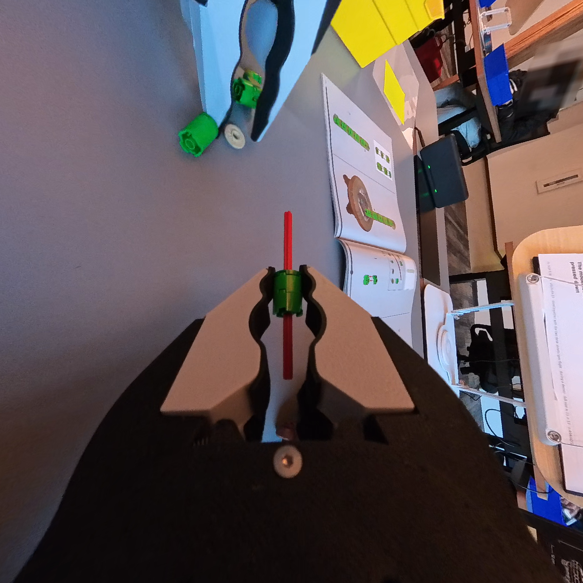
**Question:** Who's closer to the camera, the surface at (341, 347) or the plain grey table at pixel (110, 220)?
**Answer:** The surface at (341, 347)

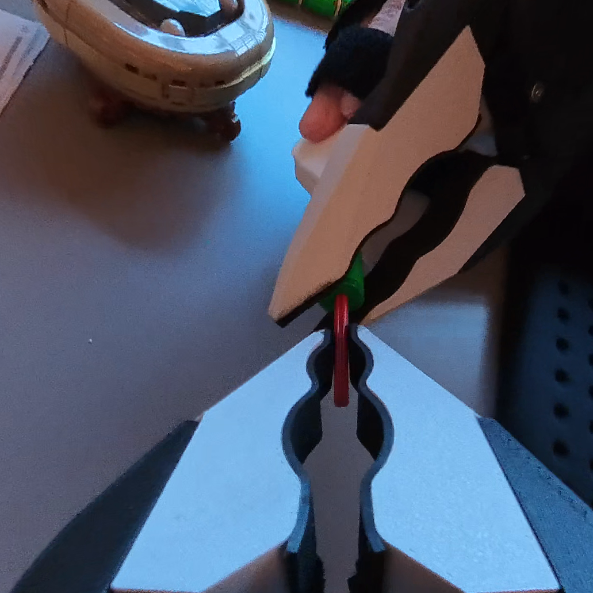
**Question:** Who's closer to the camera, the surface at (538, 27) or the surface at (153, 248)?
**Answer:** The surface at (538, 27)

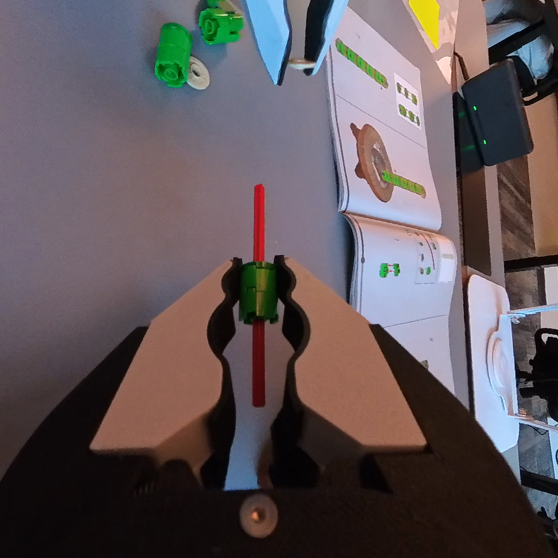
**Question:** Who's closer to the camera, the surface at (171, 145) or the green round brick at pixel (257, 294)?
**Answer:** The green round brick at pixel (257, 294)

